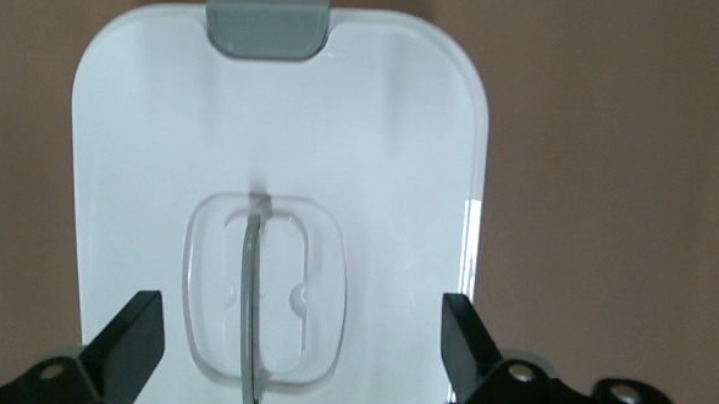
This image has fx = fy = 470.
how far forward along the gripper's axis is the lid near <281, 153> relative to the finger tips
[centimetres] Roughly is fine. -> Approx. 10cm.
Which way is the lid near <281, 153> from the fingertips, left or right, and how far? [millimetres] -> 18mm left to line up with the lid near <281, 153>.
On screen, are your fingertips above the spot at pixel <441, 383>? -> Yes.
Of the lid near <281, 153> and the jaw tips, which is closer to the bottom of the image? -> The jaw tips are closer to the bottom edge than the lid near <281, 153>.
